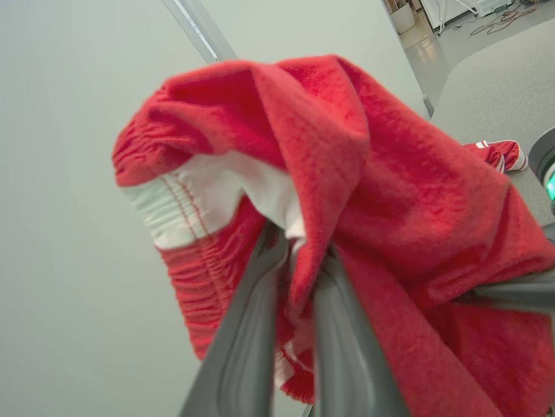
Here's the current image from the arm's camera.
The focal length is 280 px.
point column 41, row 228 depth (from camera) = 40.5 centimeters
point column 159, row 352 z distance from camera = 49.8 centimeters
true distance point column 41, row 228 to point column 151, row 324 = 22.9 centimeters
real distance point column 50, row 31 to point column 159, row 352 = 55.6 centimeters
farther of point column 75, row 308 and point column 151, row 324 = point column 151, row 324
point column 50, row 31 distance from lens = 42.2 centimeters
depth at point column 56, row 212 = 41.8 centimeters
